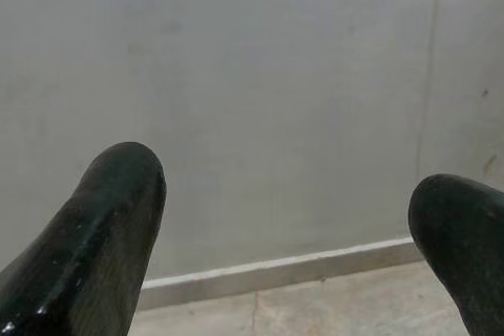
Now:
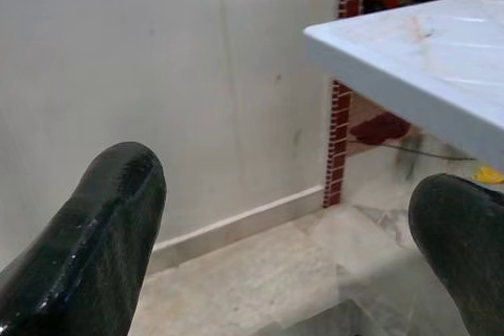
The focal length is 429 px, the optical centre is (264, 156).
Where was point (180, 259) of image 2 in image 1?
[328, 274]
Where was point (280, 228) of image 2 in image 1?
hidden
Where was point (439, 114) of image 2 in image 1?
out of view
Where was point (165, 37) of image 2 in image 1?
[364, 36]
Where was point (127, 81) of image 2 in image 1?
[314, 81]
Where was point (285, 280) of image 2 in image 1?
[446, 328]
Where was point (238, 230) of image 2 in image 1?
[397, 255]
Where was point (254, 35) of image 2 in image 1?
[467, 40]
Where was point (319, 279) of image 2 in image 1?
out of view
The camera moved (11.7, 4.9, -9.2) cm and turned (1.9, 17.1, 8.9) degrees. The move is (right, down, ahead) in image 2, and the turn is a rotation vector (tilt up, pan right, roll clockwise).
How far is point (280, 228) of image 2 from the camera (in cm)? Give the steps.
In image 1: hidden, so can't triangulate
Depth by eye ≈ 128.3 cm
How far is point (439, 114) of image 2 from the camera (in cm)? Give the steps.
In image 1: out of view, so can't triangulate
Depth by eye ≈ 41.6 cm
